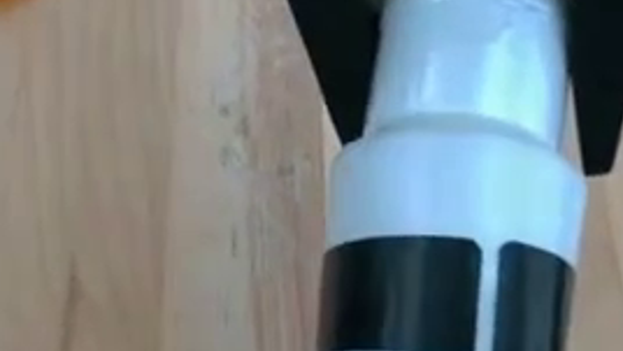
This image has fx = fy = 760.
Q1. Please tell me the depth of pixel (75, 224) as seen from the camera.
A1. Approx. 21.1 cm

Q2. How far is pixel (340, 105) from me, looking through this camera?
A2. Approx. 10.3 cm

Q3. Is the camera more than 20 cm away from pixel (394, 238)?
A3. No

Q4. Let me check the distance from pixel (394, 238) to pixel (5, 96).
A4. Approx. 18.0 cm

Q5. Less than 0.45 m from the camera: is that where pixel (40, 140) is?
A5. Yes

